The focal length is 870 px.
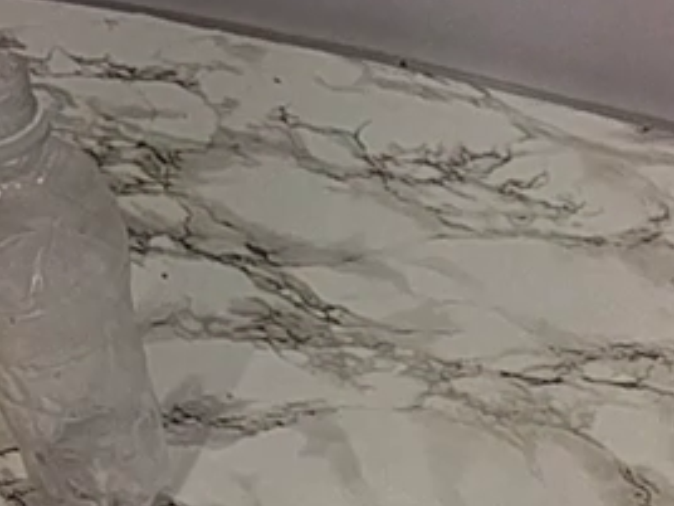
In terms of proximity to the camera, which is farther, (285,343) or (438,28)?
(438,28)

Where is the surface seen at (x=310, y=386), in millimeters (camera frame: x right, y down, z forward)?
(-12, 62, 400)

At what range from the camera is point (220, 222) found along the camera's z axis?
1.547ft

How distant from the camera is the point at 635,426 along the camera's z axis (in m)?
0.388

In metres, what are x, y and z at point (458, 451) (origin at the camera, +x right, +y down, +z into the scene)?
(0.054, 0.089, 0.379)

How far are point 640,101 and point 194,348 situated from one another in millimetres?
346

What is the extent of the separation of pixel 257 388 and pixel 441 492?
0.319 feet

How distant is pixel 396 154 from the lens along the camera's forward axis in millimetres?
517

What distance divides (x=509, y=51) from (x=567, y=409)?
27.6cm

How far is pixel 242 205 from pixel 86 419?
216 mm

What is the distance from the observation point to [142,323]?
1.387 feet

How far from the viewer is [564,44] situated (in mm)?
556

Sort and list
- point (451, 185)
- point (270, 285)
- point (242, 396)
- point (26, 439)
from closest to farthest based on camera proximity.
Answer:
point (26, 439) → point (242, 396) → point (270, 285) → point (451, 185)

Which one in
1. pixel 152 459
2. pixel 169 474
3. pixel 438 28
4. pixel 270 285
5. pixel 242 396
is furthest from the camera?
pixel 438 28

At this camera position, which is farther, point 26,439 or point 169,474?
point 169,474

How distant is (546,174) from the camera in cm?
50.7

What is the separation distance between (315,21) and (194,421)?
13.16 inches

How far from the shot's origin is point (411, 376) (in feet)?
1.333

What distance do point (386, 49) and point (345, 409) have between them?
304mm

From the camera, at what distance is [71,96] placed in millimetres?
548

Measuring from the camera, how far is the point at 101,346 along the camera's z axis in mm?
271

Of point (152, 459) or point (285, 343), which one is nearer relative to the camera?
point (152, 459)

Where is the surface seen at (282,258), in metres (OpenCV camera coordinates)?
(-0.028, 0.003, 0.456)
